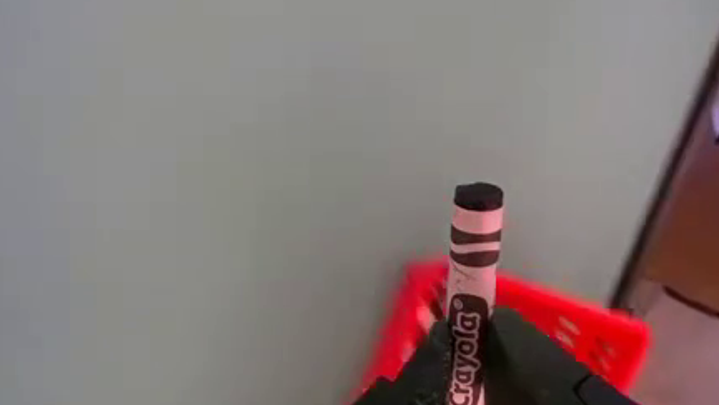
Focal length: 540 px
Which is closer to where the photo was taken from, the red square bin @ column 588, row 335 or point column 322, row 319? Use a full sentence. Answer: Between the red square bin @ column 588, row 335 and point column 322, row 319, the one closer to the camera is the red square bin @ column 588, row 335.
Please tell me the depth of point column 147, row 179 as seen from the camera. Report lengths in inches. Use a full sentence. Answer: The camera sees point column 147, row 179 at a depth of 9.2 inches.
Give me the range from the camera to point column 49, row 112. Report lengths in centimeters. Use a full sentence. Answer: Measured from the camera, point column 49, row 112 is 22.0 centimeters away.
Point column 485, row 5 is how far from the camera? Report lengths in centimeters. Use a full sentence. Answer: From the viewpoint of this photo, point column 485, row 5 is 25.1 centimeters away.
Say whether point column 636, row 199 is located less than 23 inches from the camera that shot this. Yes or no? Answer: Yes
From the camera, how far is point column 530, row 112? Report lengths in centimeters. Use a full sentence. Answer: Point column 530, row 112 is at a depth of 26.5 centimeters.
